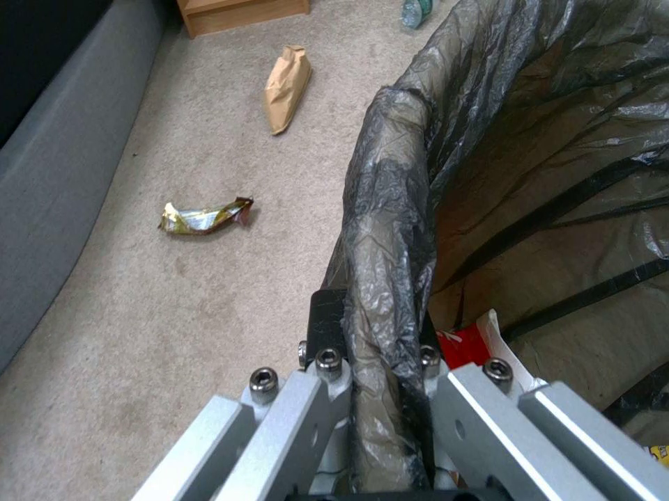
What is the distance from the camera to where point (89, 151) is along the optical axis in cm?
70.7

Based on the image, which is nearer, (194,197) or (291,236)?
(291,236)

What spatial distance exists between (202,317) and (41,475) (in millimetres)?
268

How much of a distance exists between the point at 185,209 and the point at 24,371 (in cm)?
33.3

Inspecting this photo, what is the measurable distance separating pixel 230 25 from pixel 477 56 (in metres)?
1.066

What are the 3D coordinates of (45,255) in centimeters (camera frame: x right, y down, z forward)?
(-52.4, 0.1, 61.0)

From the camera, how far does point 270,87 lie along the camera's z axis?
29.07 inches

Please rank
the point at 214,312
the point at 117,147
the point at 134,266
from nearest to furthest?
the point at 214,312 < the point at 134,266 < the point at 117,147

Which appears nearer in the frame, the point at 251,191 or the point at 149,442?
the point at 149,442

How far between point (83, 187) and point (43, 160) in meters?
0.087

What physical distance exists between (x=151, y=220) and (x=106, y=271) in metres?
0.109

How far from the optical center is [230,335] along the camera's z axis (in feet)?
1.793

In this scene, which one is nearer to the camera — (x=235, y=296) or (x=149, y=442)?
(x=149, y=442)

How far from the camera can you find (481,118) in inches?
6.49

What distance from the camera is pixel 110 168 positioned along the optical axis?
0.769 meters

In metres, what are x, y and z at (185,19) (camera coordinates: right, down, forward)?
(-0.450, -0.532, 1.019)

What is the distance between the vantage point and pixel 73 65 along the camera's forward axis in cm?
69.0

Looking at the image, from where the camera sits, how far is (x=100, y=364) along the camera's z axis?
1.820ft

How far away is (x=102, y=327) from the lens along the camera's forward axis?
23.21 inches

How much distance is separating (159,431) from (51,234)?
14.44 inches

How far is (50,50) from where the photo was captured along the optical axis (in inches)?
25.39

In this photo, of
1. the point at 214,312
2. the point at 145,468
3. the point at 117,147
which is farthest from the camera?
the point at 117,147

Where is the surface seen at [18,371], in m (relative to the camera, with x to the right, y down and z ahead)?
(-0.536, 0.149, 0.571)
